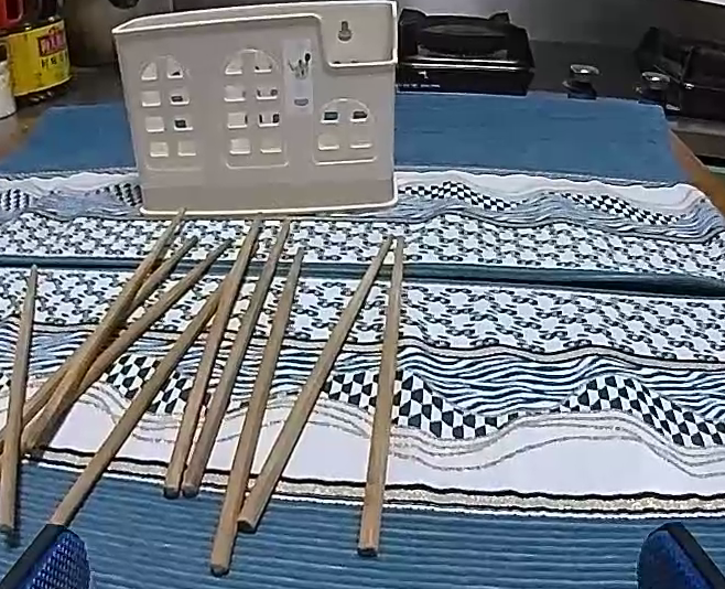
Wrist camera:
Would you say the white utensil holder @ x=261, y=109 sits under 20 cm away from the camera? Answer in JSON.

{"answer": false}

In this photo, does the chopsticks @ x=262, y=383 lie less than 20 cm from the point the shot was taken from? Answer in JSON.

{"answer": false}

Does the spot at x=255, y=547 appear deeper in the image than the spot at x=287, y=452? Answer in JSON.

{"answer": false}

Compared to the spot at x=236, y=223, how much farther from the lens is the spot at x=432, y=62, in cm? Answer in JSON.

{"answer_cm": 48.3}

What's the distance from my viewpoint to the spot at x=570, y=259, in cm? Answer in JSON.

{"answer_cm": 41.4}

What's the camera depth reading for the spot at x=520, y=190, in cm? Answer in JSON.

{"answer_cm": 51.1}

Please tell me the depth of the spot at x=450, y=194 as seen from the camera. (Unit: cm) Answer in JSON.

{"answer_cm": 49.4}

